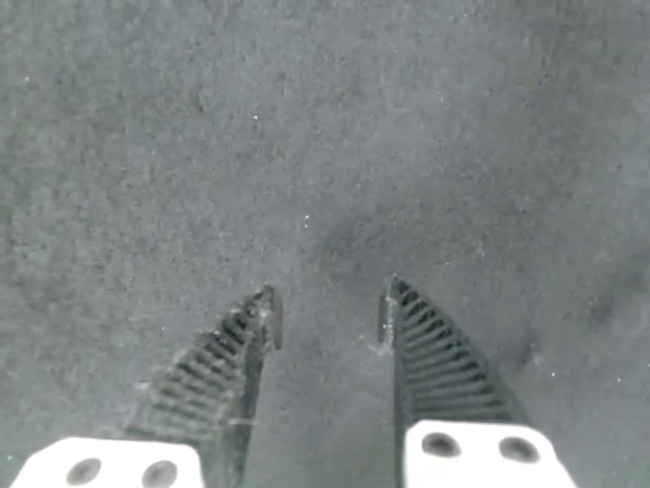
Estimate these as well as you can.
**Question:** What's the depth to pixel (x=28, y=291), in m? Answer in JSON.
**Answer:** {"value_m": 0.141}

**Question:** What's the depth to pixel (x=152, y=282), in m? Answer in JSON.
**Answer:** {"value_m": 0.148}

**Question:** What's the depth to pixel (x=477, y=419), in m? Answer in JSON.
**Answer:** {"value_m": 0.083}

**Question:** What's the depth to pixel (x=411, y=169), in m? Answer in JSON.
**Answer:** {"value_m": 0.155}

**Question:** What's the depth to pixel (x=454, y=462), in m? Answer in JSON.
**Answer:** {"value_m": 0.073}

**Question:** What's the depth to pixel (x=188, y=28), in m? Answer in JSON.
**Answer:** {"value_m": 0.134}

